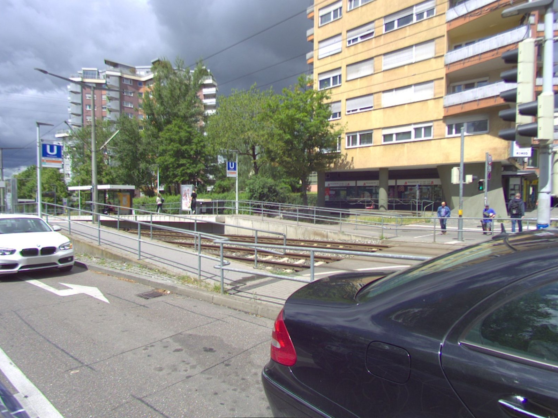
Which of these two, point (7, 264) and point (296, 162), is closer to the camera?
point (7, 264)

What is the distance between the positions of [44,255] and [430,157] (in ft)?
78.7

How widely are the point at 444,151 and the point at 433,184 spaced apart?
4.91 metres

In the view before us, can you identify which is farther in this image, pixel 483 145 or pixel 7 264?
pixel 483 145

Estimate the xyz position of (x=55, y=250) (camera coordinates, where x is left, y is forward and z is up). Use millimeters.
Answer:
(5095, 7736, -930)

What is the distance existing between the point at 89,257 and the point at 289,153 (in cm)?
2055

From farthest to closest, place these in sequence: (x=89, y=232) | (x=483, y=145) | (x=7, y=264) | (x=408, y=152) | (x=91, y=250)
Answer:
(x=408, y=152) → (x=483, y=145) → (x=89, y=232) → (x=91, y=250) → (x=7, y=264)

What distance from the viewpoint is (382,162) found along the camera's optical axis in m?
27.3

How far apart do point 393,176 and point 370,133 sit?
15.3 ft

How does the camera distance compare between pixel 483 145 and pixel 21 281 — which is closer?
pixel 21 281

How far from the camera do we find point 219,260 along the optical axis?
8827 millimetres

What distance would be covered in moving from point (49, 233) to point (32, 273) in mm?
962

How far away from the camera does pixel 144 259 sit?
27.5 feet

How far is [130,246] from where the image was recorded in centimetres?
1008

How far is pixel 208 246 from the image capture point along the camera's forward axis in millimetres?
13646

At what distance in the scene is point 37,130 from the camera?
43.8 feet

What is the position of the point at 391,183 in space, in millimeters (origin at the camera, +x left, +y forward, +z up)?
(-9750, 30752, 2210)

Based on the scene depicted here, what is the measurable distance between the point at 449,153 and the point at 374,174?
8390 mm

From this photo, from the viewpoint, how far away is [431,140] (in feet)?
81.5

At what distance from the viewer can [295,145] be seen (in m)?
28.9

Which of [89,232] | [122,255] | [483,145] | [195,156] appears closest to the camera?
[122,255]

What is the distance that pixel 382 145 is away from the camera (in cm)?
2729

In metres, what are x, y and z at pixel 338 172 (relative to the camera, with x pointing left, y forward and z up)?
(-5.54, 32.68, 3.34)
